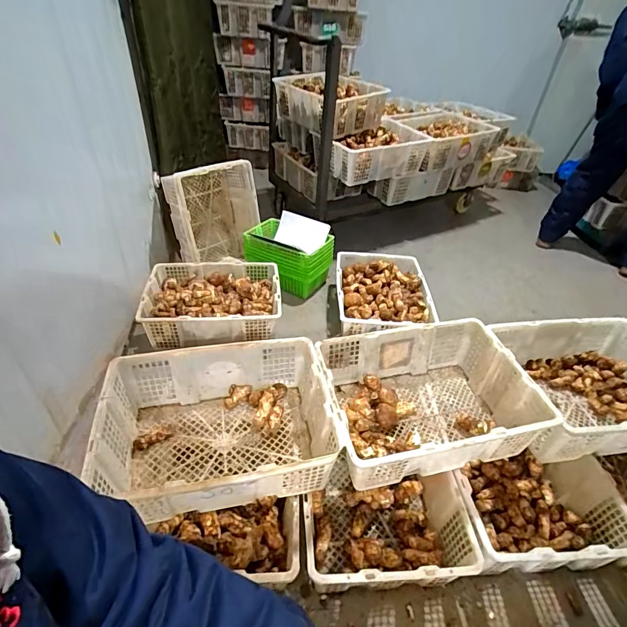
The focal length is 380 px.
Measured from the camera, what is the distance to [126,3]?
1.503 metres

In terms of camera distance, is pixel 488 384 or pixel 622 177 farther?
pixel 622 177

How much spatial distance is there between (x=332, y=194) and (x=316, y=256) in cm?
60.5

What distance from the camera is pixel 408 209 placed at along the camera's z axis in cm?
237.0

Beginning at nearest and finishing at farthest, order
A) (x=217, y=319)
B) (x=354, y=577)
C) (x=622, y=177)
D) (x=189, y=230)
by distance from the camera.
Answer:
(x=354, y=577)
(x=217, y=319)
(x=189, y=230)
(x=622, y=177)

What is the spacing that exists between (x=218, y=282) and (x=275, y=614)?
4.202 ft

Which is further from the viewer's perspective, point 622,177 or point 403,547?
point 622,177

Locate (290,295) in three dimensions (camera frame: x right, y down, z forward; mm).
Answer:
(-101, -78, 1661)

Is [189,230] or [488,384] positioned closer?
[488,384]

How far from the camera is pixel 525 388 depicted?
2.913 feet

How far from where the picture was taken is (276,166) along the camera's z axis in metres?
2.149

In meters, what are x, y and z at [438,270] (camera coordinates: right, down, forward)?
(0.654, -0.223, 1.992)

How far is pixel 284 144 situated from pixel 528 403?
5.935 ft

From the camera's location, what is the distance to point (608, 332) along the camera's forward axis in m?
1.172

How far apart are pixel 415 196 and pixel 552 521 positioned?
1.637 meters

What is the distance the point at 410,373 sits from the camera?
111.9cm

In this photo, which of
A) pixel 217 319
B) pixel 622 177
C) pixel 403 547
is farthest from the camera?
pixel 622 177

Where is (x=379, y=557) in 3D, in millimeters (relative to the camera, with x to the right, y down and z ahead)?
(143, 530, 824)

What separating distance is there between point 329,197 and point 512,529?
1.639 metres

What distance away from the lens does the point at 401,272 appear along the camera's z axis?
1.630 metres

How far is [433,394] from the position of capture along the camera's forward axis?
1.072m

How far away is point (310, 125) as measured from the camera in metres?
1.910

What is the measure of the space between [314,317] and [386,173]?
2.625 feet
